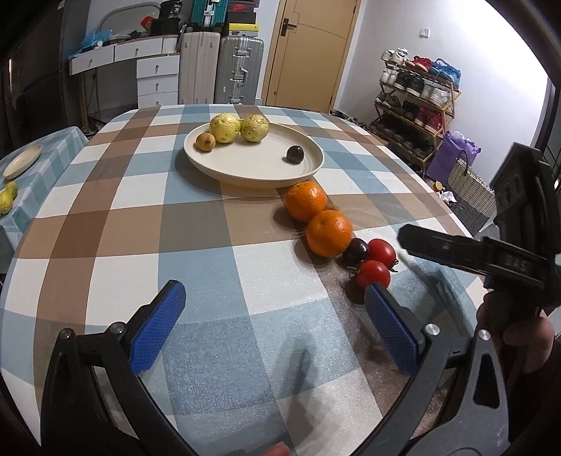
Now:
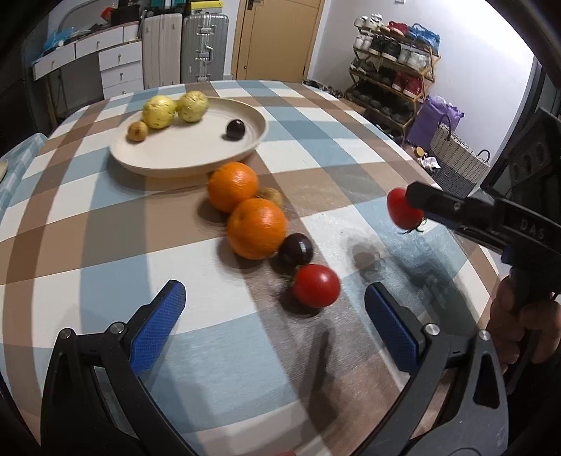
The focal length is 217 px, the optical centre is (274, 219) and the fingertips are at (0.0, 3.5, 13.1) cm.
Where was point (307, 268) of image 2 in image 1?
[368, 262]
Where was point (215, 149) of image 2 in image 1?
[279, 169]
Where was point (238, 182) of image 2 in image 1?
[316, 196]
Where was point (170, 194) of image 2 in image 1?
[244, 200]
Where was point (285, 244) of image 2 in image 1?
[350, 246]
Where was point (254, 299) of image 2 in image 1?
[325, 287]
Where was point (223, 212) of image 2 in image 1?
[296, 219]
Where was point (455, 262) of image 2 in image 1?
[464, 279]
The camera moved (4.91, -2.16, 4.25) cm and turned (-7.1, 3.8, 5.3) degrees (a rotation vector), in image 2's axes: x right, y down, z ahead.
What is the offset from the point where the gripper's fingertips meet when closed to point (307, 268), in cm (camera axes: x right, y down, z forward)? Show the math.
Same point in image 1: (368, 262)
Lens distortion: too large to triangulate
Depth ≈ 13.0 cm
Right of the camera = (x - centre x) · depth / focal length = (307 - 274) · 13.0 / 217 = 2.0 cm
Down from the camera = (y - centre y) · depth / focal length = (268 - 219) · 13.0 / 217 = 2.9 cm
Offset = (right, down, depth) - fingertips = (2.0, 2.9, 13.0) - (0.0, 3.5, 13.1) = (2.0, -0.6, -0.1) cm
Is that point where the fingertips would close? maybe
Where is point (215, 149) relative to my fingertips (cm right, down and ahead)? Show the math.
Same point in image 1: (279, 169)
Lens distortion: too large to triangulate
Depth ≈ 23.7 cm
Right of the camera ≈ -6.9 cm
Down from the camera ≈ -8.2 cm
Offset = (right, down, depth) - fingertips = (-6.9, -8.2, 23.7) - (0.0, 3.5, 13.1) = (-6.9, -11.7, 10.6) cm
Is that point where the fingertips would close? no
